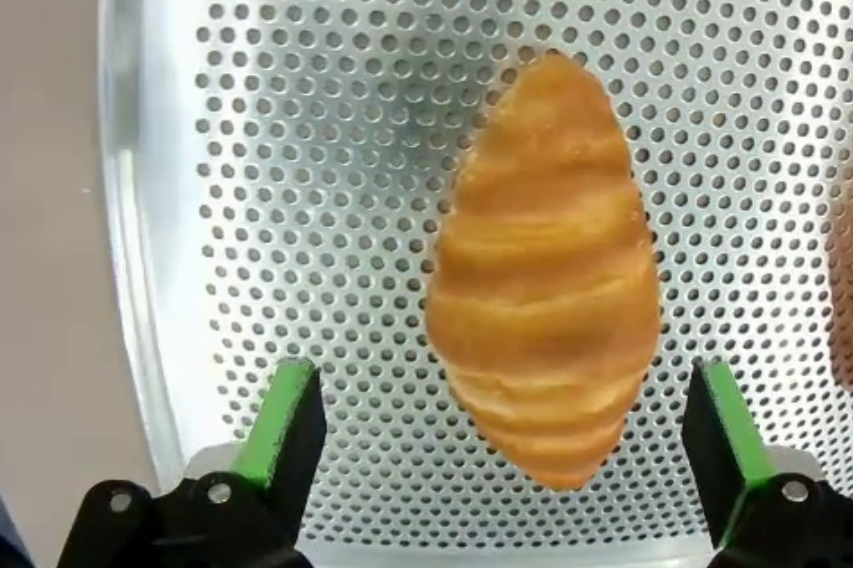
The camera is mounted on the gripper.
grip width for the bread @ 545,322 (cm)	6.5
